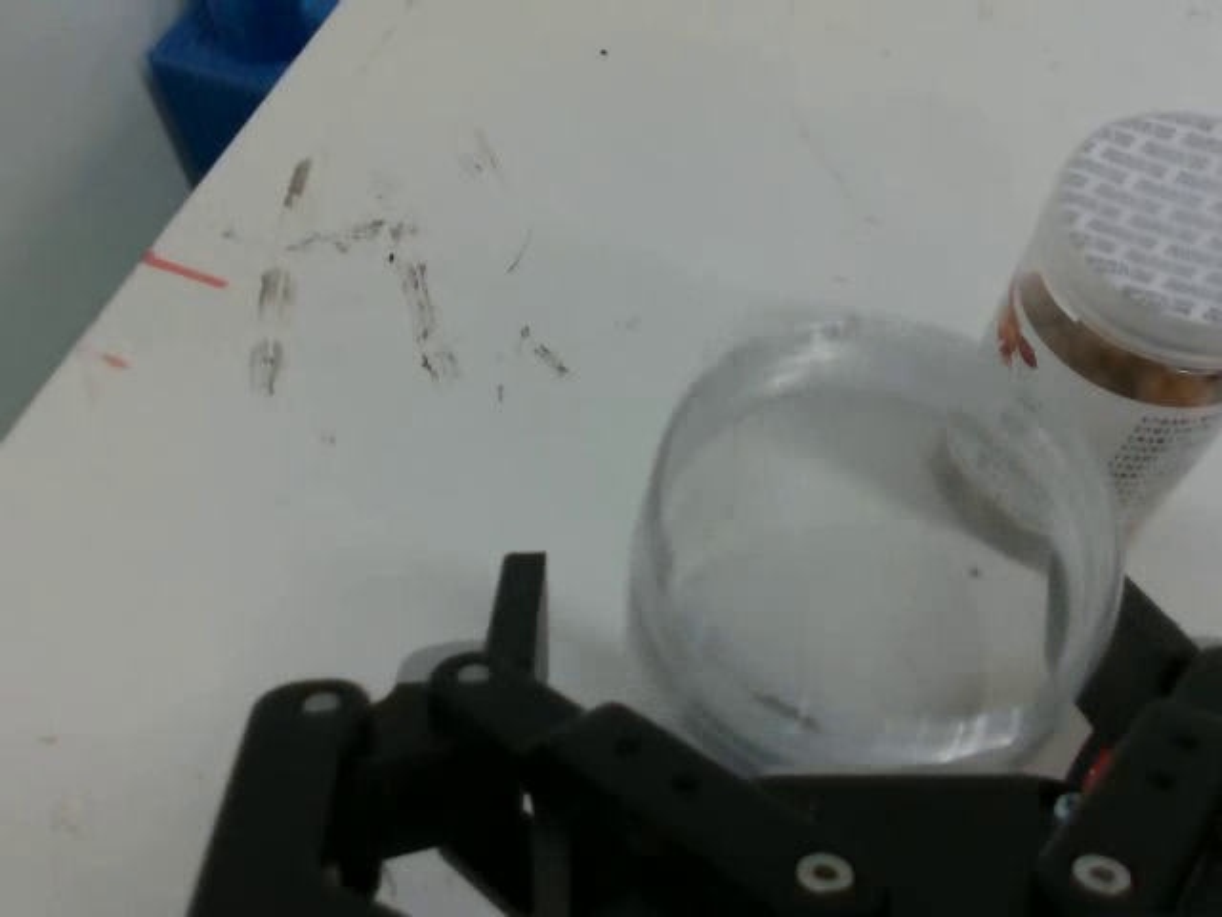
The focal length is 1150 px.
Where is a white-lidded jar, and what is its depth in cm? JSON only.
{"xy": [1104, 333], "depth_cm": 25.4}
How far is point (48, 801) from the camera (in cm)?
30.6
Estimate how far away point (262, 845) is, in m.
0.10
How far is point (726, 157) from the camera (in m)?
0.43
